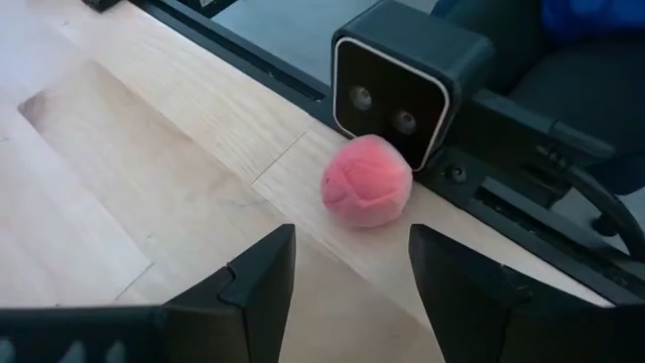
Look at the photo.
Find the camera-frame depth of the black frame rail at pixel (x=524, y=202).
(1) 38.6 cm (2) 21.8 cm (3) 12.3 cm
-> (3) 12.3 cm
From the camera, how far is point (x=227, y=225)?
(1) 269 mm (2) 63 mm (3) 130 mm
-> (3) 130 mm
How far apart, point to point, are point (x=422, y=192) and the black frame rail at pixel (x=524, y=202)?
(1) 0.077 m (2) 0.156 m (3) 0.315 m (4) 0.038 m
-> (4) 0.038 m
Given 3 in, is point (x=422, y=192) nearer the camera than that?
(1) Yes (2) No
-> (2) No
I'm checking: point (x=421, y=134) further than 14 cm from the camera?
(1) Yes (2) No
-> (2) No
